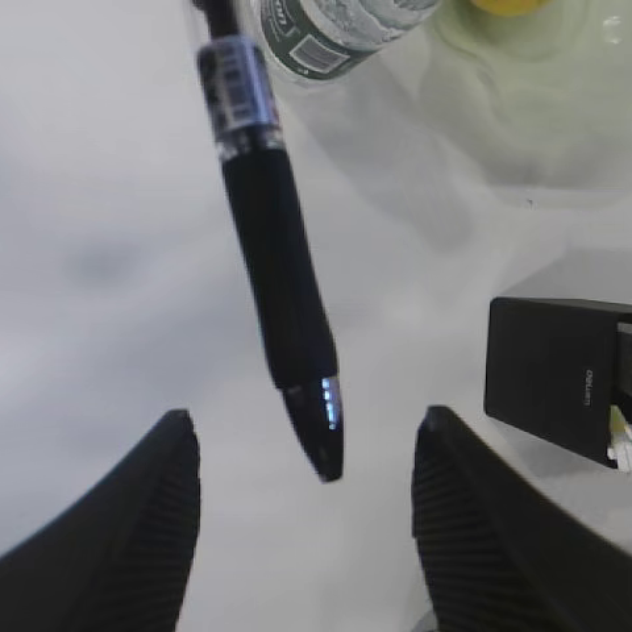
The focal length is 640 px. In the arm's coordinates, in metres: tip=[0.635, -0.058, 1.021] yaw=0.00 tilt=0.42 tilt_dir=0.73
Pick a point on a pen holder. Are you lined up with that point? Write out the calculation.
Pen holder: at (566, 361)
Going straight down, the gripper lands at: (155, 277)
Offset right in the image ≈ 0.198 m
Offset up in the image ≈ -0.044 m
Image right, in the arm's axes = (cos(yaw), sin(yaw)) = (cos(0.00), sin(0.00)) = (1.000, 0.000)
Image up, in the arm's axes = (-sin(yaw), cos(yaw)) = (0.000, 1.000)
Move = offset right · image right + offset up · image up = 0.198 · (1.000, 0.000) + (-0.044) · (0.000, 1.000) = (0.198, -0.044) m
Goal = tip + move = (0.635, -0.058) + (0.198, -0.044) = (0.833, -0.102) m
Distance to move = √(0.198² + (-0.044)²) = 0.203 m
Lined up (within 0.02 m)? 0.203 ≥ 0.02, so no
